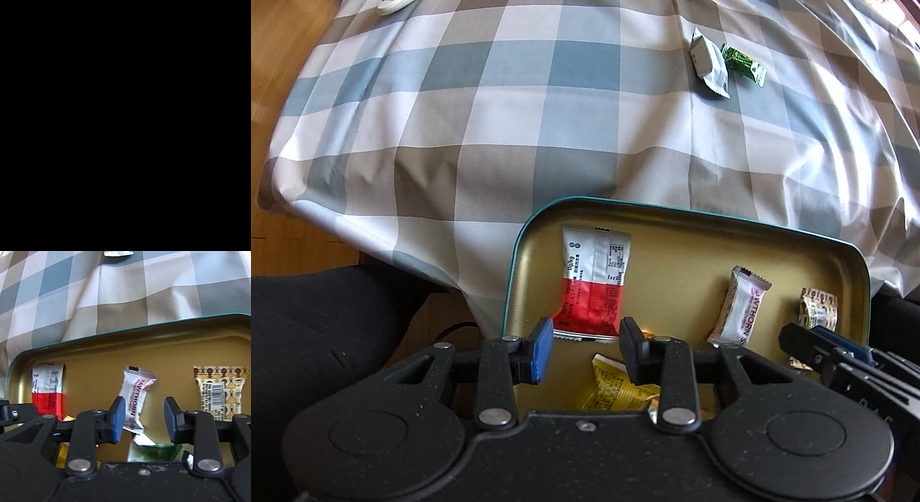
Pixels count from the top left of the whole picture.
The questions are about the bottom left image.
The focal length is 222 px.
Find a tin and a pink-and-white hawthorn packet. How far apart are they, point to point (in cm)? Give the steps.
Tin: pixel (141, 331), depth ≈ 21.2 cm
Pink-and-white hawthorn packet: pixel (137, 393), depth ≈ 20.5 cm
Offset in the image plane ≈ 5.9 cm
Depth offset = 21.2 - 20.5 = 0.7 cm
Distance = √(offset in the image plane² + depth offset²) = √(5.9² + 0.7²) = 5.9 cm
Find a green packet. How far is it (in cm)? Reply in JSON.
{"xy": [157, 450], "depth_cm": 17.5}
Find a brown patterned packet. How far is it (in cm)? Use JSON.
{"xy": [221, 389], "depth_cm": 18.1}
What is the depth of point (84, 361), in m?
0.248
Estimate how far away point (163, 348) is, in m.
0.226
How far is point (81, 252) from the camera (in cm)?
33.1
